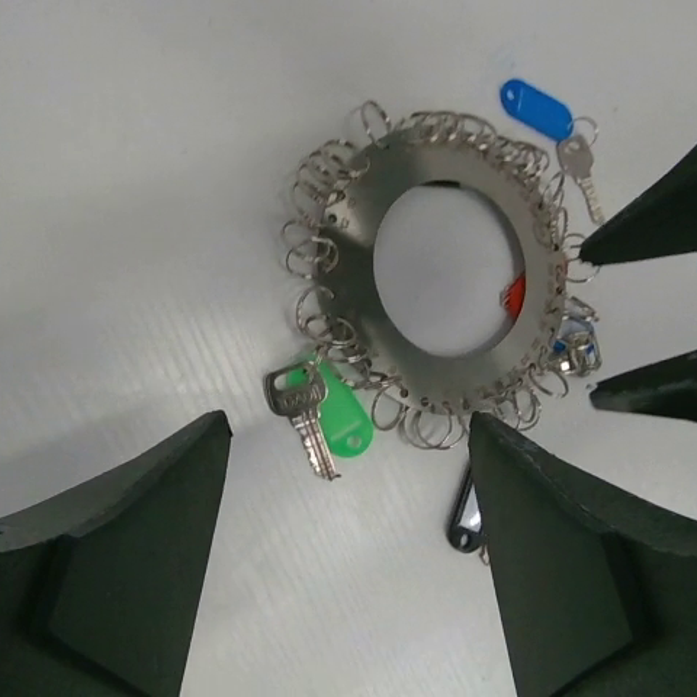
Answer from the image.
Measuring each object's horizontal distance from the right edge of the image, which is farther, the green-tagged key at x=344, y=420 or the blue tag at x=529, y=105? the green-tagged key
Cutting away the image from the top down, is the blue tag at x=529, y=105 gone before the green-tagged key at x=344, y=420? yes
A vertical line sweeps across the photo from left to right. Which does it reach last, the green-tagged key at x=344, y=420 or the blue tag at x=529, y=105? the blue tag
